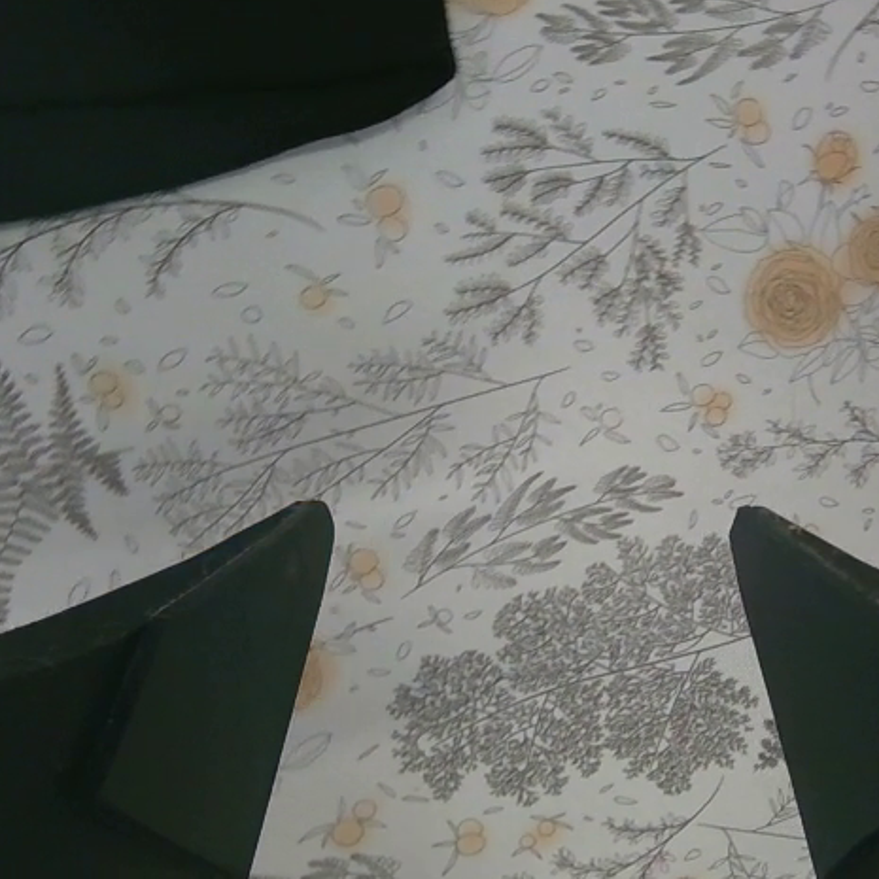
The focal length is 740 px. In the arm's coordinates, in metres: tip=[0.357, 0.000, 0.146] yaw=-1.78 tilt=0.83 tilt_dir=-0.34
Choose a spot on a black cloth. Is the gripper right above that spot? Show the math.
Black cloth: pixel (174, 67)
Where the gripper would land: (484, 461)
Gap right in the picture ~ -0.101 m
Gap up in the picture ~ 0.128 m
Picture right, in the arm's axes = (cos(yaw), sin(yaw)) = (cos(-1.78), sin(-1.78)) = (-0.208, -0.978)
Picture up, in the arm's axes = (-sin(yaw), cos(yaw)) = (0.978, -0.208)
Move = gap right * picture right + gap up * picture up = -0.101 * (-0.208, -0.978) + 0.128 * (0.978, -0.208) = (0.146, 0.072) m
Target = tip + move = (0.357, 0.000) + (0.146, 0.072) = (0.503, 0.072) m
Length of the move = sqrt(0.146**2 + 0.072**2) = 0.163 m
Lined up (within 0.02 m)? 0.163 >= 0.02, so no
